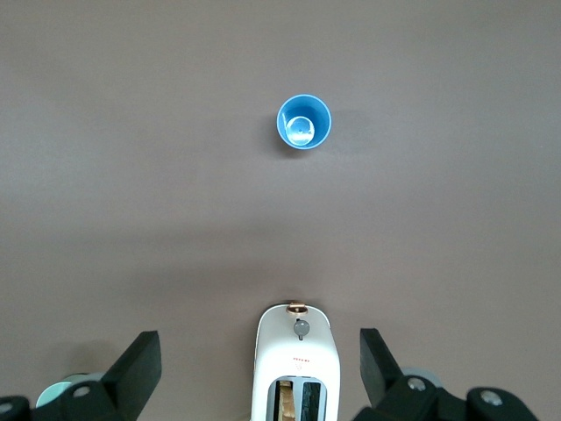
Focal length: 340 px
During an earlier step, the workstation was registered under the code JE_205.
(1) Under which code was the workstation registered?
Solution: The workstation was registered under the code JE_205.
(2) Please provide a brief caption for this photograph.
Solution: Tabletop view between gripper fingers
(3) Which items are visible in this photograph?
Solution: Blue cup, white rounded appliance, black gripper fingers
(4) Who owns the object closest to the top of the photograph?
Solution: The photograph does not indicate who owns that object.
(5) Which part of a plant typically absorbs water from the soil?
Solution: The roots
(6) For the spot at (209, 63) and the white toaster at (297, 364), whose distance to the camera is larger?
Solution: spot at (209, 63)
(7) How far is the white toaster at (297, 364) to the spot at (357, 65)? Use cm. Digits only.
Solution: 51.2
